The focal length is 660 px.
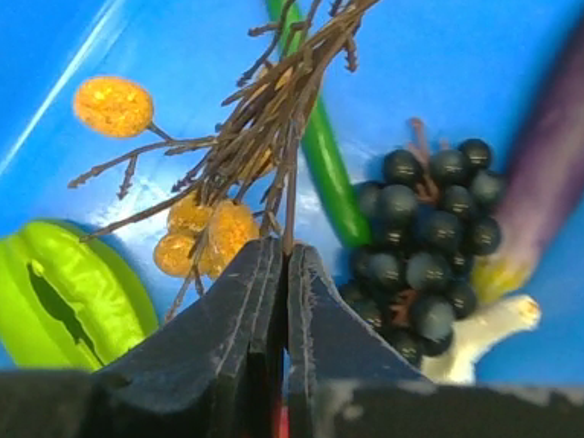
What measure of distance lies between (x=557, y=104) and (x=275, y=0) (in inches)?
5.70

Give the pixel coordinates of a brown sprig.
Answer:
[302, 75]

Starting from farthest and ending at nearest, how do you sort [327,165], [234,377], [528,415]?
[327,165] → [234,377] → [528,415]

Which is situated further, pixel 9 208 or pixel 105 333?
pixel 9 208

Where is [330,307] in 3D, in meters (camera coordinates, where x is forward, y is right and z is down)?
(0.101, 0.006, 0.013)

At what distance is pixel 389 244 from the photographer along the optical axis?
298mm

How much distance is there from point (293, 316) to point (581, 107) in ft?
0.812

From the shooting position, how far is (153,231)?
0.329m

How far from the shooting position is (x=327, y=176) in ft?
1.039

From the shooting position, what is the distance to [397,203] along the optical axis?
0.288 metres

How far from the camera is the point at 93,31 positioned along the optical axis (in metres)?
0.327

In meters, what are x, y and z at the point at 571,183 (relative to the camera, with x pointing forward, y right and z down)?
(0.302, 0.129, -0.016)

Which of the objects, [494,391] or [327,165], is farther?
[327,165]

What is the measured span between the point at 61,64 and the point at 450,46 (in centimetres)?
19.6

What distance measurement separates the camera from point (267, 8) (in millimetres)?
330

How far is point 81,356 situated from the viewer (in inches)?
11.14

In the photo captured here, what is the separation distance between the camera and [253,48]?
0.331 meters
